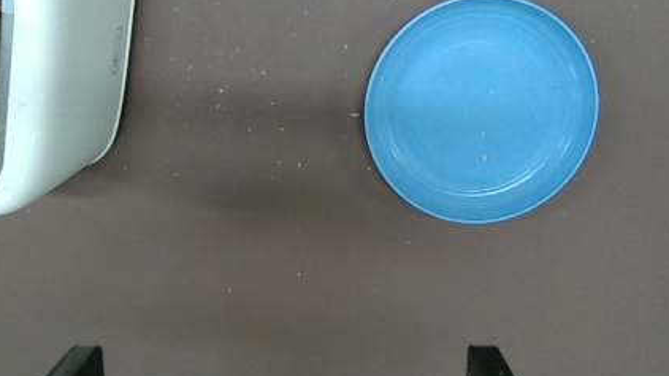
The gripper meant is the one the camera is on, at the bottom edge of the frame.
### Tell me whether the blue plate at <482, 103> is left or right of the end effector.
Right.

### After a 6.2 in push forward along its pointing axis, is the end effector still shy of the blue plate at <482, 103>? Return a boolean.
True

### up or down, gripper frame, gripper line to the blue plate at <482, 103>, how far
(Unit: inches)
Up by 1.9 in.

